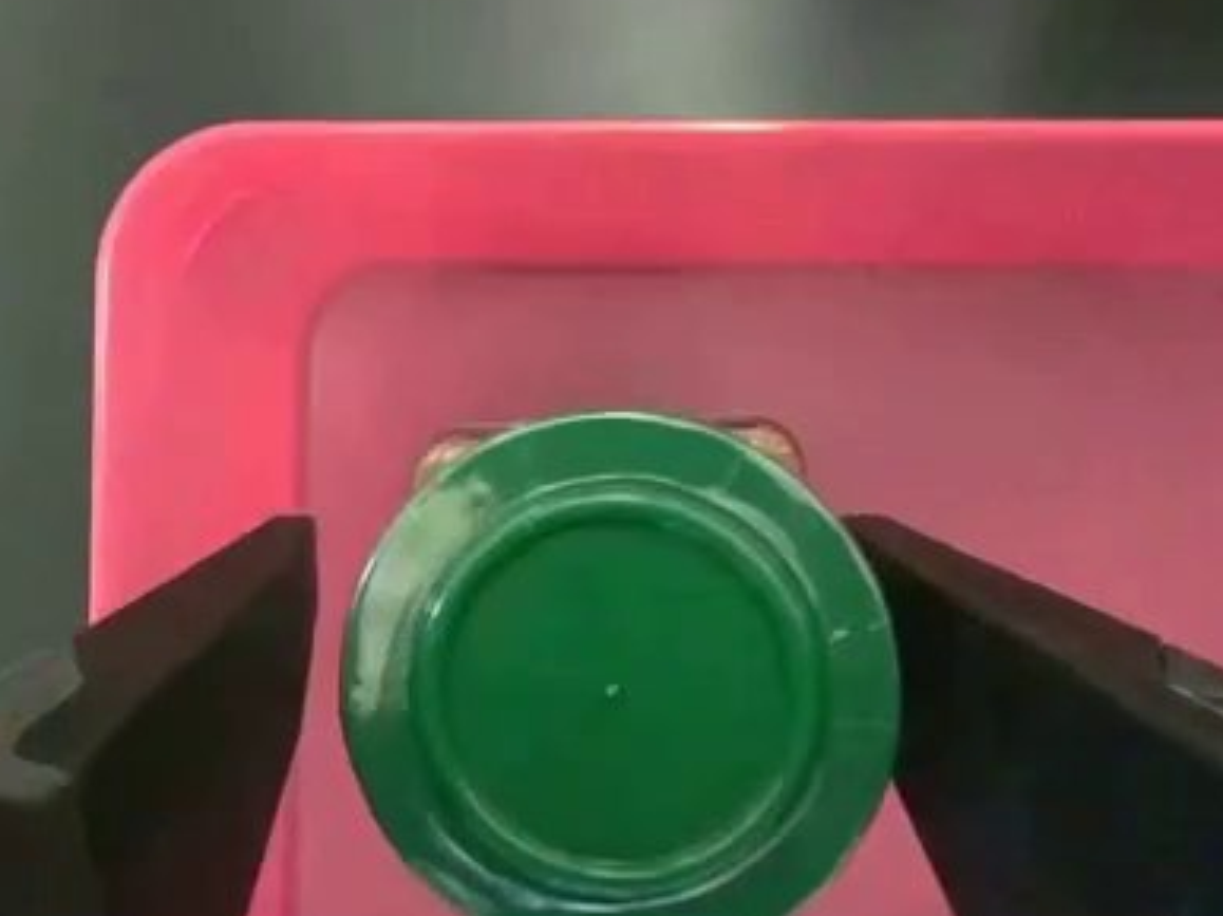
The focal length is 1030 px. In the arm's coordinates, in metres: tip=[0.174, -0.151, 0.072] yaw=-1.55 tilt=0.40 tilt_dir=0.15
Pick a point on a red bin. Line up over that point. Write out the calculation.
Red bin: at (1113, 245)
Spot straight below the gripper: (582, 556)
Gap right in the picture ~ 0.091 m
Gap up in the picture ~ 0.044 m
Picture right, in the arm's axes = (cos(yaw), sin(yaw)) = (cos(-1.55), sin(-1.55)) = (0.021, -1.000)
Picture up, in the arm's axes = (-sin(yaw), cos(yaw)) = (1.000, 0.021)
Move = gap right * picture right + gap up * picture up = 0.091 * (0.021, -1.000) + 0.044 * (1.000, 0.021) = (0.046, -0.090) m
Goal = tip + move = (0.174, -0.151) + (0.046, -0.090) = (0.220, -0.241) m
Length of the move = sqrt(0.046**2 + (-0.090)**2) = 0.101 m
Lined up before moving (within 0.02 m)? 0.101 >= 0.02, so no
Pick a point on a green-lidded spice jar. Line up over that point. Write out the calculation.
Green-lidded spice jar: at (613, 676)
Spot straight below the gripper: (582, 556)
Gap right in the picture ~ 0.001 m
Gap up in the picture ~ -0.006 m
Picture right, in the arm's axes = (cos(yaw), sin(yaw)) = (cos(-1.55), sin(-1.55)) = (0.021, -1.000)
Picture up, in the arm's axes = (-sin(yaw), cos(yaw)) = (1.000, 0.021)
Move = gap right * picture right + gap up * picture up = 0.001 * (0.021, -1.000) + (-0.006) * (1.000, 0.021) = (-0.006, -0.001) m
Goal = tip + move = (0.174, -0.151) + (-0.006, -0.001) = (0.168, -0.152) m
Length of the move = sqrt((-0.006)**2 + (-0.001)**2) = 0.006 m
Lined up before moving (within 0.02 m)? 0.006 < 0.02, so yes
